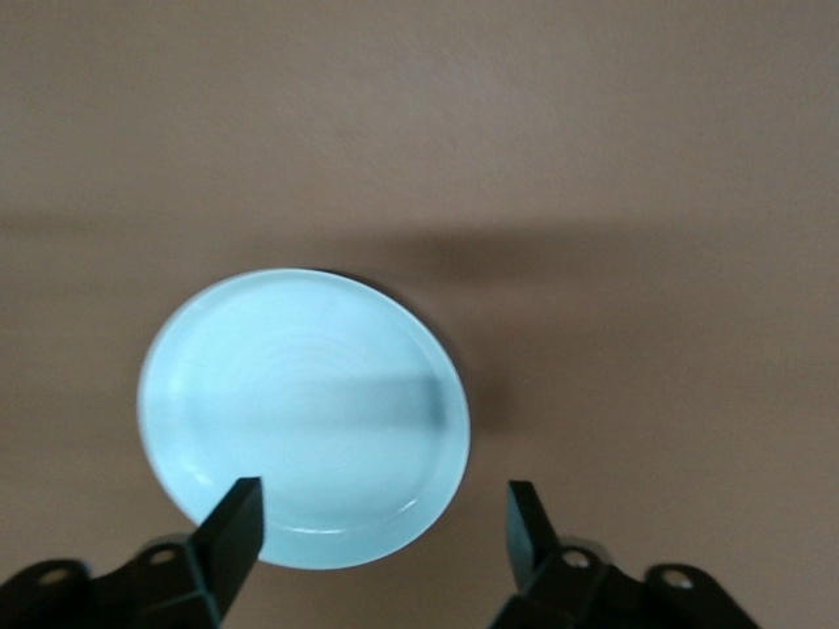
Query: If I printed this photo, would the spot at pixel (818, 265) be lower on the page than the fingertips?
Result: no
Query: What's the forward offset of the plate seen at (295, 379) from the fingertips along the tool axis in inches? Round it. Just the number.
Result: 5
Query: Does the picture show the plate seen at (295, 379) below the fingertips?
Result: no
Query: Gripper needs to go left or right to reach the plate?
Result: left
